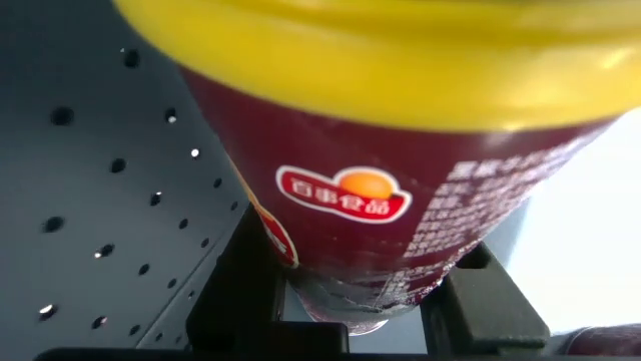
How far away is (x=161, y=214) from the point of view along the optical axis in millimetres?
135

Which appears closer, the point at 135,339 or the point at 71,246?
the point at 71,246

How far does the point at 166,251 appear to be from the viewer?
14.8 centimetres

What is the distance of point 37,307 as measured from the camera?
10.3 cm

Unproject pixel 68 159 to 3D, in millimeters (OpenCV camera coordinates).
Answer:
(-71, -7, 92)

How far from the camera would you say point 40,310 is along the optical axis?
104 mm

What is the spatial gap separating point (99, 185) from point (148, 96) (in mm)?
32

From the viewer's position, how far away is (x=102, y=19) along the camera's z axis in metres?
0.087

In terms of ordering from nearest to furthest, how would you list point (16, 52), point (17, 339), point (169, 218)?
point (16, 52), point (17, 339), point (169, 218)

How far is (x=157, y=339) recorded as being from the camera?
0.173m

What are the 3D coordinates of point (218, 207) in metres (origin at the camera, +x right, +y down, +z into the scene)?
(-0.052, 0.011, 0.169)

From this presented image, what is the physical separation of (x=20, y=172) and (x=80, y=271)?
0.043 metres

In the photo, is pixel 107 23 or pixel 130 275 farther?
pixel 130 275

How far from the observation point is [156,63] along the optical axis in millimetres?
105

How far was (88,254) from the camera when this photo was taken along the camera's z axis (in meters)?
0.111

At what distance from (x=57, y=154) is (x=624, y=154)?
37.1 cm

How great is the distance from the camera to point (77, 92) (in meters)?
0.088

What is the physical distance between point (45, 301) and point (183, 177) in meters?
0.060

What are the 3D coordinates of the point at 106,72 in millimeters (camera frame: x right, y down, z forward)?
(-61, -32, 93)

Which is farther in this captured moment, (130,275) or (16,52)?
(130,275)

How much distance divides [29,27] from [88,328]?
0.353 feet

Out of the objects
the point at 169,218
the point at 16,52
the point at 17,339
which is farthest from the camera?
the point at 169,218
